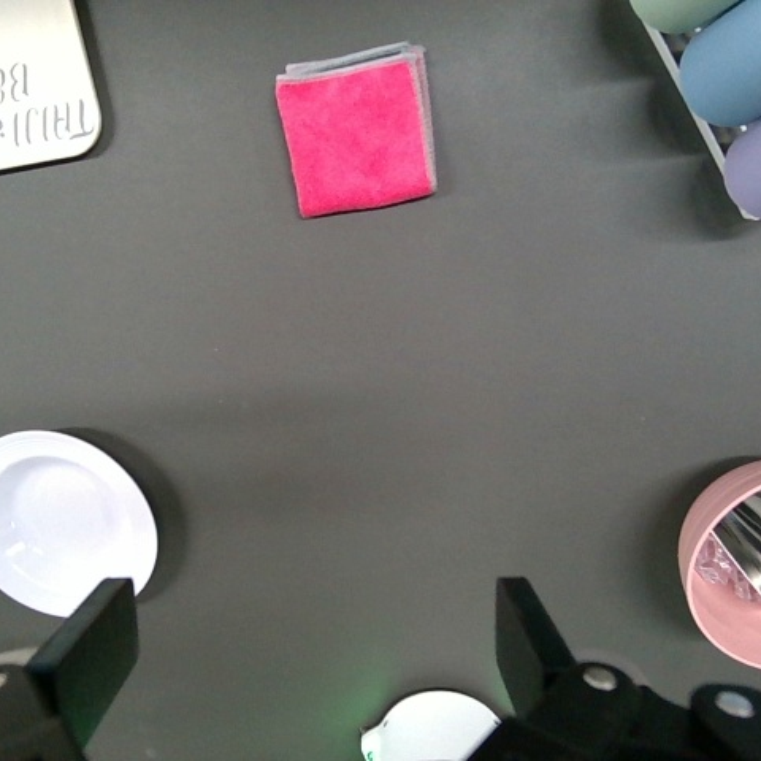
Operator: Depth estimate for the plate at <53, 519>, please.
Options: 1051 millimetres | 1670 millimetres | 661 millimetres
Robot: 661 millimetres
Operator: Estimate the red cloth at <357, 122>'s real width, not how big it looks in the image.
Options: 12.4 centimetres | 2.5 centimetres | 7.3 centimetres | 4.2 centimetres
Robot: 12.4 centimetres
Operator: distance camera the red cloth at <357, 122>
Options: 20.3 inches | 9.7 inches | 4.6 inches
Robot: 20.3 inches
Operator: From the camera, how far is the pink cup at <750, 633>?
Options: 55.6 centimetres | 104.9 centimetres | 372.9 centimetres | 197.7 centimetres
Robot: 55.6 centimetres
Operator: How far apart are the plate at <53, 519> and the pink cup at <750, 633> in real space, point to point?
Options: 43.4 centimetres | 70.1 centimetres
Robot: 70.1 centimetres
